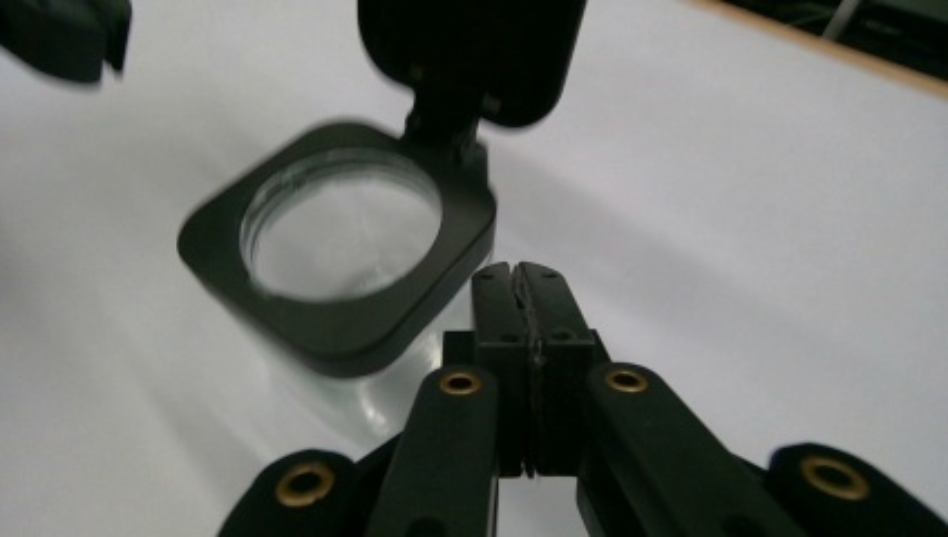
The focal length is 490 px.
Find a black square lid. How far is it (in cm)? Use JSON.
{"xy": [488, 48], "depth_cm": 14.2}
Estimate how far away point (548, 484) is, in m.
0.17
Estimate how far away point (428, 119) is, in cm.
15.6
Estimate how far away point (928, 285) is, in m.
0.22
